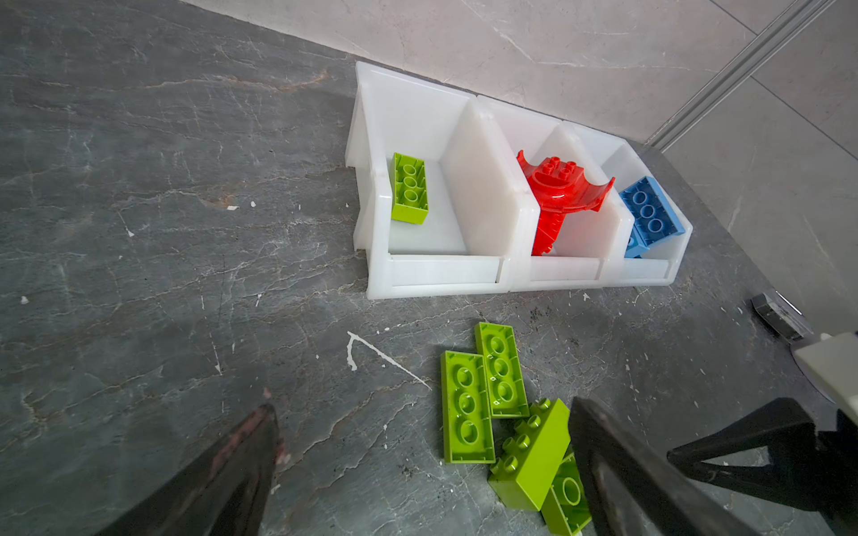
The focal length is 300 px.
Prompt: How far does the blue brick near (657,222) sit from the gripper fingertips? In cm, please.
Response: about 33.8 cm

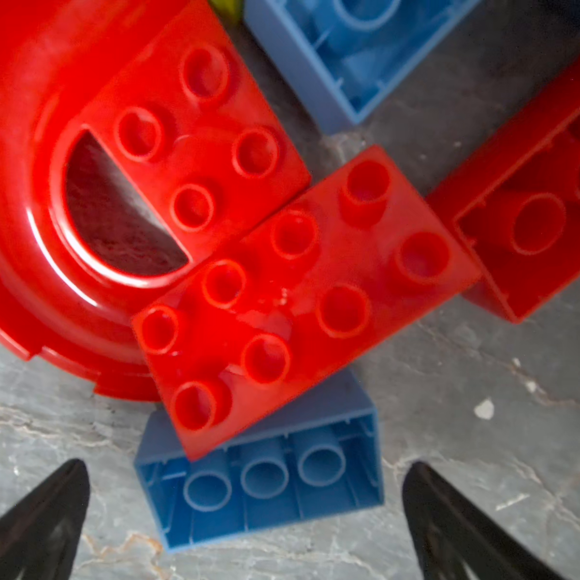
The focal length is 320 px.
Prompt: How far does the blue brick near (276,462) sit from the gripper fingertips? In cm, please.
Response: about 1.3 cm

